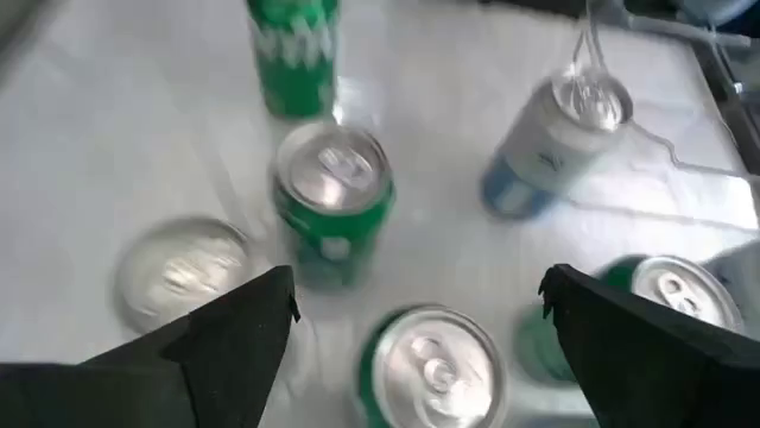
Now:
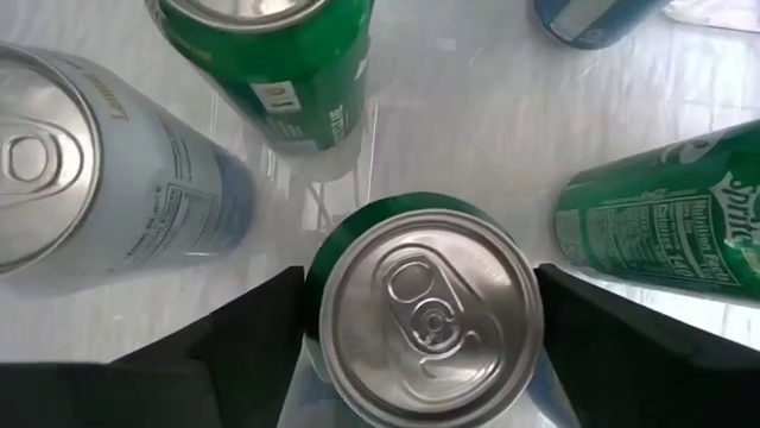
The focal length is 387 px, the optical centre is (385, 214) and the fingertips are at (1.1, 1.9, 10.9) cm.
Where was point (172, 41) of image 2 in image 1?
[281, 213]
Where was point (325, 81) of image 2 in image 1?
[360, 241]
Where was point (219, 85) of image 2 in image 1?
[296, 238]
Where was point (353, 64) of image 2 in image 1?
[376, 231]
